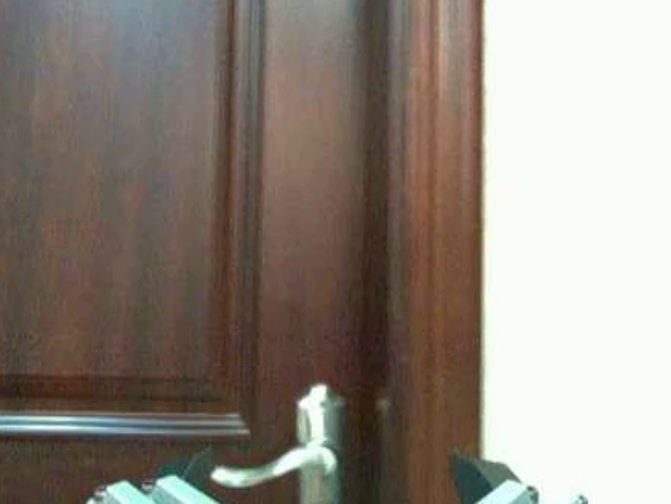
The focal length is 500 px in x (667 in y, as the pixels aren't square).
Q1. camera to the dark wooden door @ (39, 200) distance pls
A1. About 0.465 m from the camera.

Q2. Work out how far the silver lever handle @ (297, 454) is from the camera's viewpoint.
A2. I'd say 0.447 m.

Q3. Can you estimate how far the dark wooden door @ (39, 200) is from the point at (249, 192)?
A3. Somewhere around 0.202 m.

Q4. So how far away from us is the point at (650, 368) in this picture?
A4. About 0.438 m from the camera.

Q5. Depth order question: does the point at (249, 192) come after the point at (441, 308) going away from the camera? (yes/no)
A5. Yes

